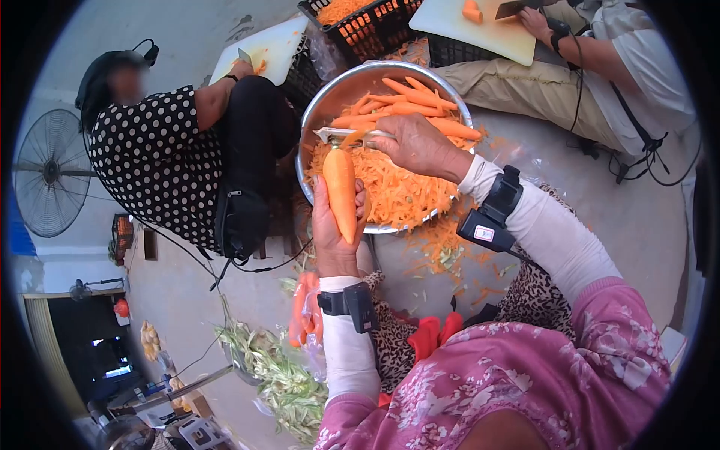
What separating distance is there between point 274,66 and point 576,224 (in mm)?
900

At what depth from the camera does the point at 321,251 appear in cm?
32.4

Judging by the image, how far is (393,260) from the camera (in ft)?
2.527

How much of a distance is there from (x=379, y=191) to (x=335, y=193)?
0.317m

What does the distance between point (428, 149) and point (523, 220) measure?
14.0 centimetres

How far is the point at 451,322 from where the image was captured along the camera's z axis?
1.537ft

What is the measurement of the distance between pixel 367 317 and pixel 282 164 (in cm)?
80.6

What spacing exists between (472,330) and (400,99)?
2.208ft

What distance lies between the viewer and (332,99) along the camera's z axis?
0.745 meters

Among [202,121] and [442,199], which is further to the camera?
[442,199]

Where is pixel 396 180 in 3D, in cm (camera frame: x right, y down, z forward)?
(9.2, -10.0, 59.1)

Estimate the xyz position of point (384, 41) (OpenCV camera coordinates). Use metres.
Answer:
(0.093, -0.706, 0.713)

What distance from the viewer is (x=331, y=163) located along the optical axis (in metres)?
0.309

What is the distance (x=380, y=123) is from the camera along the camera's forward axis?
28.0 cm

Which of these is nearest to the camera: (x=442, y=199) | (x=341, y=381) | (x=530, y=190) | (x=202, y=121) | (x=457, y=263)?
(x=530, y=190)

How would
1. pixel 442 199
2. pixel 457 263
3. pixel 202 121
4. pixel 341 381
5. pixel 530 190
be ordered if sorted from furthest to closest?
pixel 457 263
pixel 442 199
pixel 202 121
pixel 341 381
pixel 530 190

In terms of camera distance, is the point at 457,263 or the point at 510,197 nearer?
the point at 510,197

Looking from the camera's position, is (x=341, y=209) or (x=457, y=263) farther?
(x=457, y=263)

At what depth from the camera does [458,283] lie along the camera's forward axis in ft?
2.247

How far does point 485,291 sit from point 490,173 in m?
0.584

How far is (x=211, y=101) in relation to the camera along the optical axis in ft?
1.330

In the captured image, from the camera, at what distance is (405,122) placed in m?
0.258

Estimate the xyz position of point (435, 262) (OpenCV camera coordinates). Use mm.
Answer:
(238, 139, 707)
